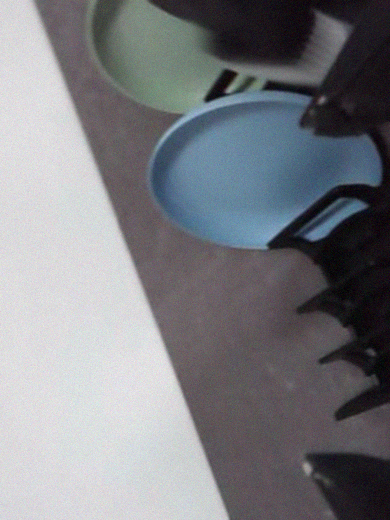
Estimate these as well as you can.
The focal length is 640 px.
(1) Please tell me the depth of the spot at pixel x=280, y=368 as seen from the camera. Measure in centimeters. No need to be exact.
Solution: 73
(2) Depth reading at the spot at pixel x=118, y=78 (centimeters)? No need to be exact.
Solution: 63
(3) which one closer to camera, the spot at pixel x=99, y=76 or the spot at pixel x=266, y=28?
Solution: spot at pixel x=266, y=28
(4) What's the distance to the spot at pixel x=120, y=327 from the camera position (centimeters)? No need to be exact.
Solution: 91
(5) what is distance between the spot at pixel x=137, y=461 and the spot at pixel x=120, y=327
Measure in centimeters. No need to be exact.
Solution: 19
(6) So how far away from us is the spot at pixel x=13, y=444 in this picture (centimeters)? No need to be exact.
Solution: 77
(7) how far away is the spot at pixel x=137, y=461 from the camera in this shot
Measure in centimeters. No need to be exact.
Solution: 83
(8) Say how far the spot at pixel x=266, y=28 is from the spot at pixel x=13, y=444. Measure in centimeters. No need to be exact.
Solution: 64
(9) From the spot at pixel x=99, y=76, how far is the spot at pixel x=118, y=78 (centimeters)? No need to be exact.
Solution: 34
